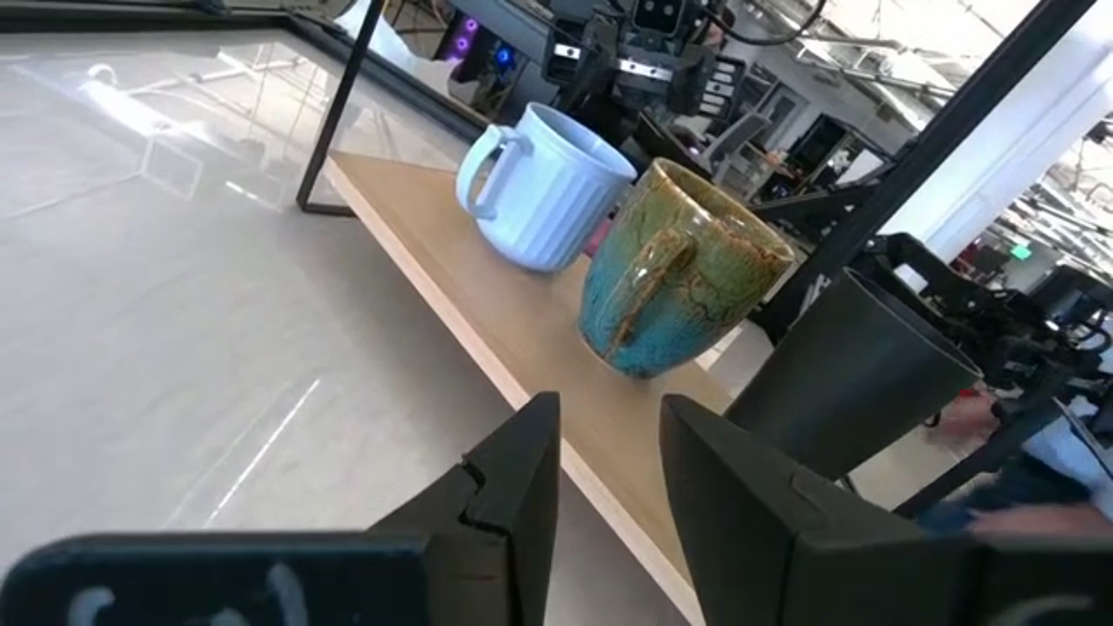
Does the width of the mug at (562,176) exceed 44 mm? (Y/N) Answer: Y.
